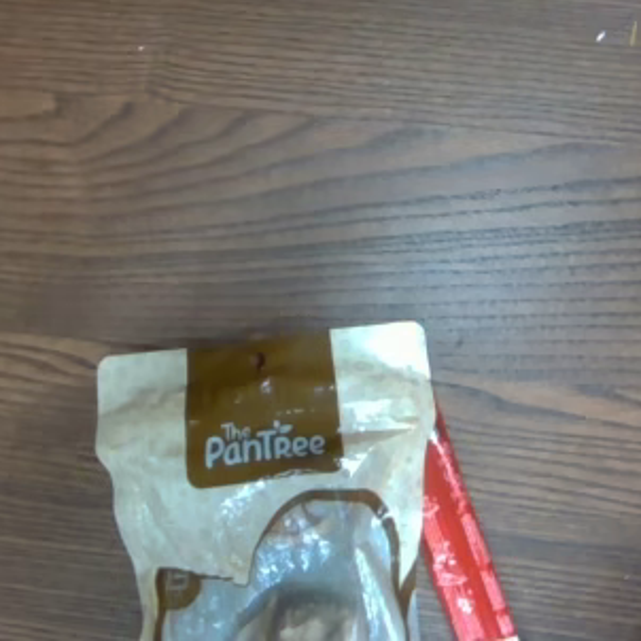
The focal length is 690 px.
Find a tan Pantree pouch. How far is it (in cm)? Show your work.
Position in the image: (264, 431)
Edges: (113, 481), (421, 481)
Size in the image = 421 - 113 = 308 px
Real size ≈ 14.2 cm
Depth = focal length * real size / size in the image = 690 * 14.2 / 308 = 31.8 cm
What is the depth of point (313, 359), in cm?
31.9
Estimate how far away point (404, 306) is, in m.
0.34
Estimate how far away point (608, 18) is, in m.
0.35
